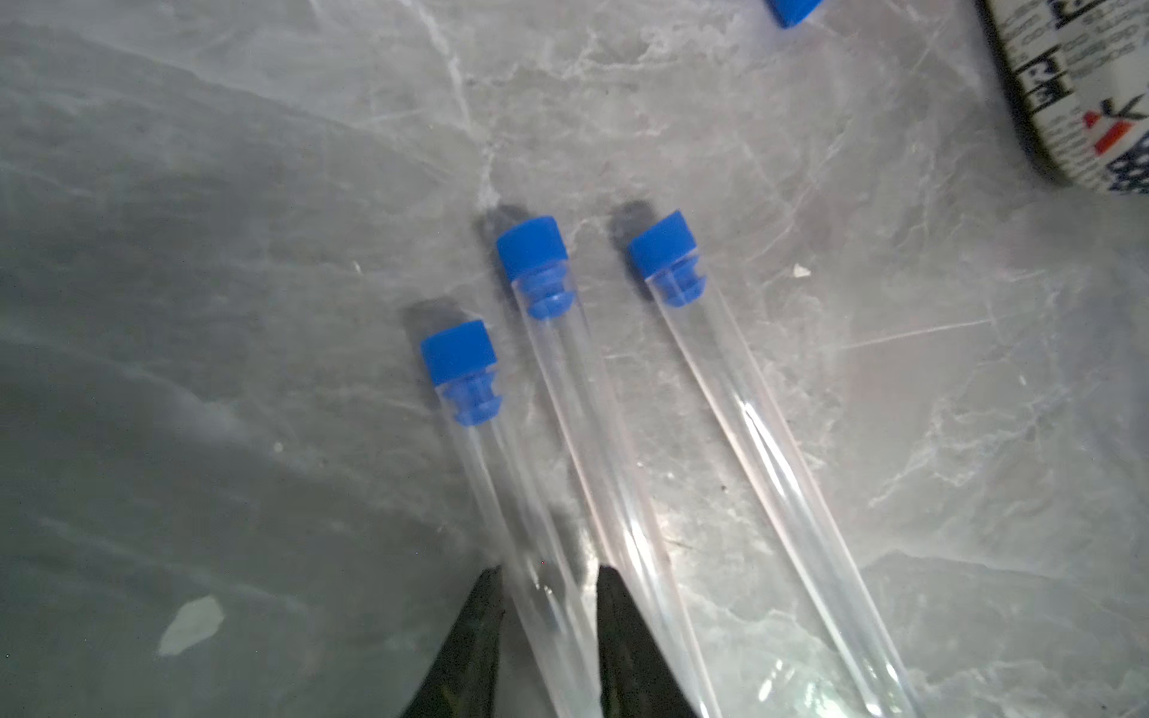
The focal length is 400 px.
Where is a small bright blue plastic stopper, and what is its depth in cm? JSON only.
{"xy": [664, 250], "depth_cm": 9.9}
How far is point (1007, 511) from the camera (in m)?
0.139
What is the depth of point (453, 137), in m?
0.101
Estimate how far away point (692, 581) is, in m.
0.112
